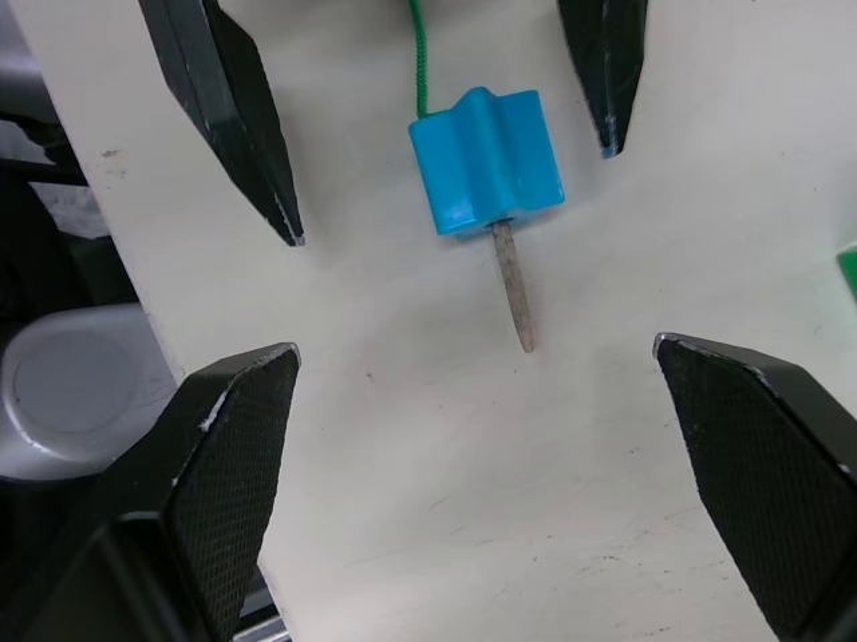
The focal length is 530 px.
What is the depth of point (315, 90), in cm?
14.6
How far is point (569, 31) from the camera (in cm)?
10.9
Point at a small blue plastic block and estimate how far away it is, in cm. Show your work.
Location: (484, 150)
Endpoints: (468, 92), (501, 219)
Apparent span = √((501 - 468)² + (219 - 92)²) = 131 px
Actual span ≈ 3.1 cm
Depth = focal length · actual span / apparent span = 530 · 3.1 / 131 = 12.5 cm
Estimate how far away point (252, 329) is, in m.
0.145
